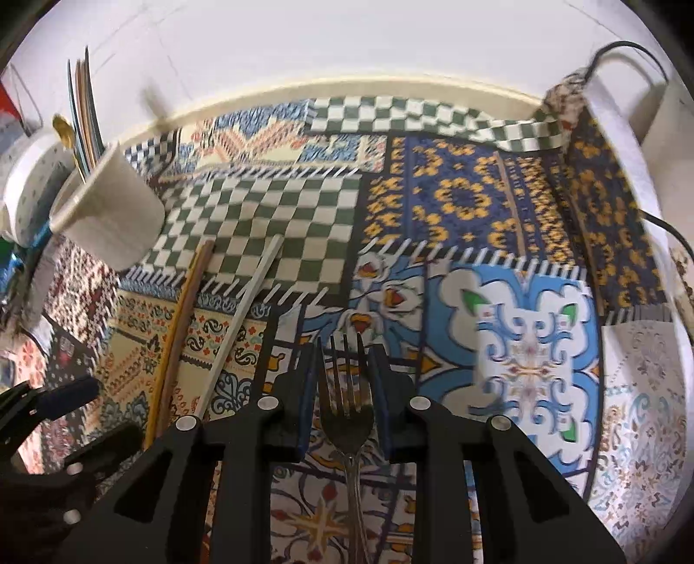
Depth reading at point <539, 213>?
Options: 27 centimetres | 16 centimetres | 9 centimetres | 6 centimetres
16 centimetres
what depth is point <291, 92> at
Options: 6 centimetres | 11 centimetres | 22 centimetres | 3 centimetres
22 centimetres
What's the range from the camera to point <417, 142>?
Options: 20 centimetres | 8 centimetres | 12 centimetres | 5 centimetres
20 centimetres
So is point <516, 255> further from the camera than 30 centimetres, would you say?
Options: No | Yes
No
